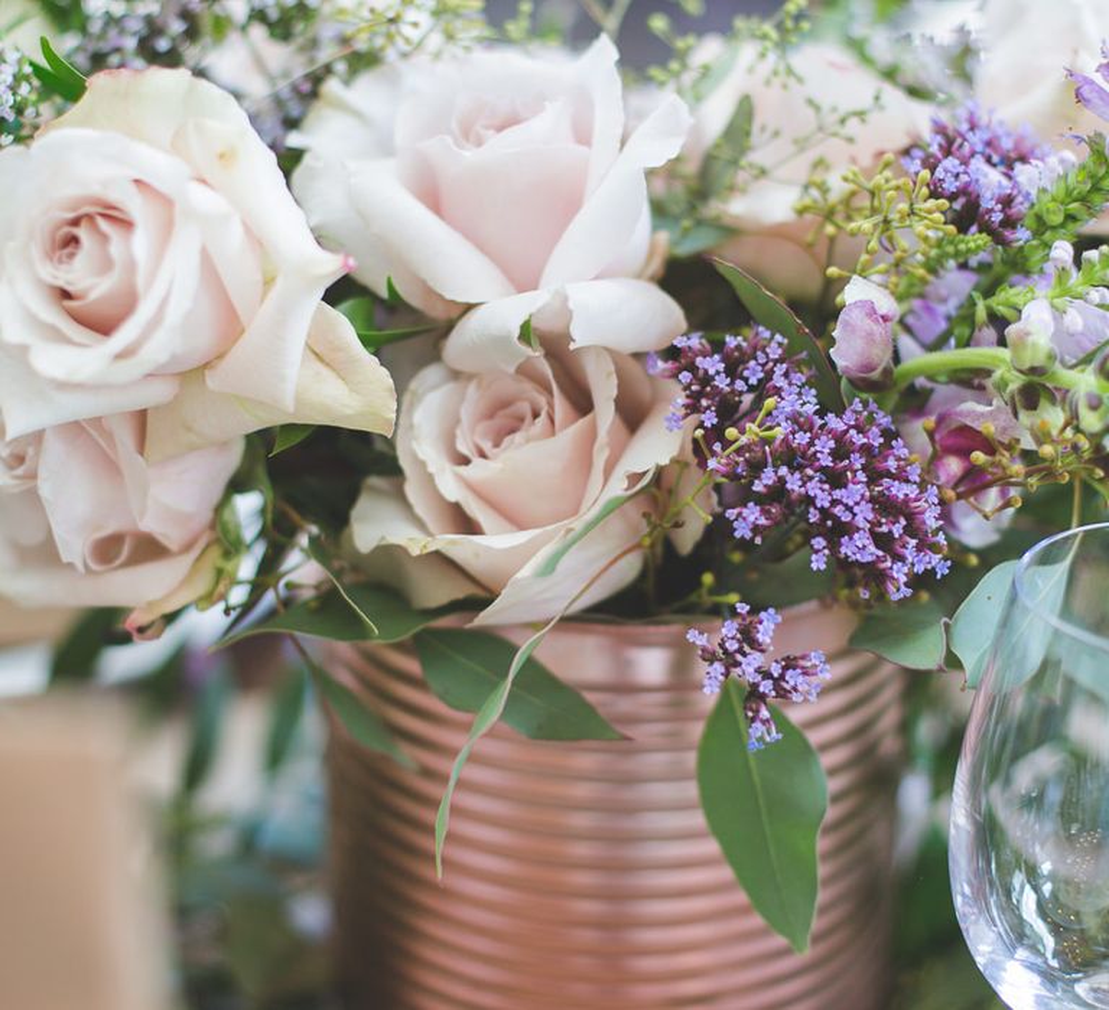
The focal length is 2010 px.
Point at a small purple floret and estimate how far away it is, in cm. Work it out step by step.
Position in the image: (758, 668)
Opposite edges: (721, 626), (799, 701)
Apparent size = √((799 − 721)² + (701 − 626)²) = 108 px
True size ≈ 1.7 cm
Depth = focal length × true size ÷ apparent size = 2010 × 1.7 ÷ 108 = 31.6 cm
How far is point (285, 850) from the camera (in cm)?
50.9
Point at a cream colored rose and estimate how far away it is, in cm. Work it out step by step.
Position in the image: (493, 185)
Opposite edges: (293, 142), (649, 217)
Apparent size = √((649 − 293)² + (217 − 142)²) = 364 px
True size ≈ 6.2 cm
Depth = focal length × true size ÷ apparent size = 2010 × 6.2 ÷ 364 = 34.2 cm
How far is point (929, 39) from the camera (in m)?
0.385
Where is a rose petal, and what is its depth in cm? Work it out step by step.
Position in the image: (316, 400)
Opposite edges: (149, 432), (386, 371)
Apparent size = √((386 − 149)² + (432 − 371)²) = 245 px
True size ≈ 3.9 cm
Depth = focal length × true size ÷ apparent size = 2010 × 3.9 ÷ 245 = 32.0 cm
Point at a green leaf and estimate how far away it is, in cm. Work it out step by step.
Position in the image: (764, 813)
Opposite edges: (729, 680), (802, 948)
Apparent size = √((802 − 729)² + (948 − 680)²) = 278 px
True size ≈ 4.9 cm
Depth = focal length × true size ÷ apparent size = 2010 × 4.9 ÷ 278 = 35.4 cm
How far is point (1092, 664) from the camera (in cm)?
29.1
